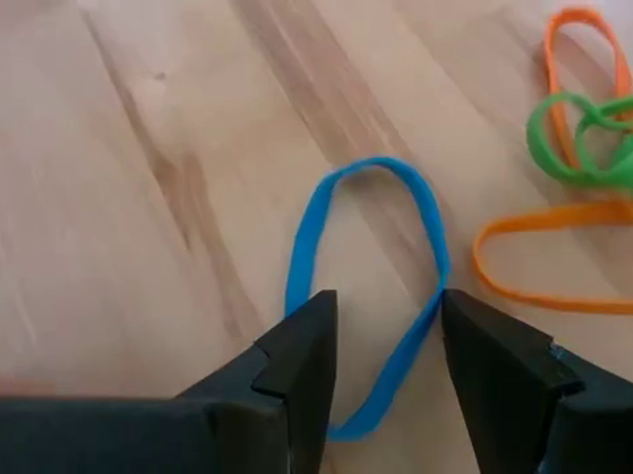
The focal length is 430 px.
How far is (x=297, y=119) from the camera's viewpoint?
13.2 centimetres

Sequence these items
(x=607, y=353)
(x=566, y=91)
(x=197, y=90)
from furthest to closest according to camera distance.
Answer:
(x=197, y=90) > (x=566, y=91) > (x=607, y=353)

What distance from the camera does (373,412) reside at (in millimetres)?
102

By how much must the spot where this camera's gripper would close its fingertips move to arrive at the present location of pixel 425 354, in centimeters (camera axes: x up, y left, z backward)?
(-1.0, -0.8, 0.2)

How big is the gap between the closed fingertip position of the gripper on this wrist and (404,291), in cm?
0.7

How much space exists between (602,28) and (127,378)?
0.17 metres

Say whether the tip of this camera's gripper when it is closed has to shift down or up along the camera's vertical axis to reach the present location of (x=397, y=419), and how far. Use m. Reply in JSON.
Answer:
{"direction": "down", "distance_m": 0.024}

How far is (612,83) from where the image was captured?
4.72 inches

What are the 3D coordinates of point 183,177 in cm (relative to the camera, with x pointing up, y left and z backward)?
(1.8, 3.9, -13.2)

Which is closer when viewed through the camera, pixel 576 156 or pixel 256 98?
pixel 576 156

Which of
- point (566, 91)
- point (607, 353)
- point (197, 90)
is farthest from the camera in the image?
point (197, 90)

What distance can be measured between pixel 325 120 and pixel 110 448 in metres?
0.11

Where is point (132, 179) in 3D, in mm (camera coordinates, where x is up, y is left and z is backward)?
(17, 55, -134)

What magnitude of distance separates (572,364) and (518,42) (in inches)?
4.21

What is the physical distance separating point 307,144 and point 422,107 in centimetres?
3.6

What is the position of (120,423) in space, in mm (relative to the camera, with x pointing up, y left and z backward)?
(-15, 16, -36)

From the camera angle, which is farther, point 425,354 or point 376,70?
point 376,70

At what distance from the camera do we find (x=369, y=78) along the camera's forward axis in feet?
0.44

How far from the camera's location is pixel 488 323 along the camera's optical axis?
0.08m

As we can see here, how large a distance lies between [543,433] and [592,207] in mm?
72

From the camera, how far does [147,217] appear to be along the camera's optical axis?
0.424 feet

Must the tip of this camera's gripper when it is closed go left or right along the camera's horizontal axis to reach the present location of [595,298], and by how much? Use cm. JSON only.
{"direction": "right", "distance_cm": 5.1}

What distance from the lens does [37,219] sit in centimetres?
13.5

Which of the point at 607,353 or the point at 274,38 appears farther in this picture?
the point at 274,38

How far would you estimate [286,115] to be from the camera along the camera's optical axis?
133 mm

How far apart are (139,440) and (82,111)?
137 millimetres

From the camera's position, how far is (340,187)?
12.3cm
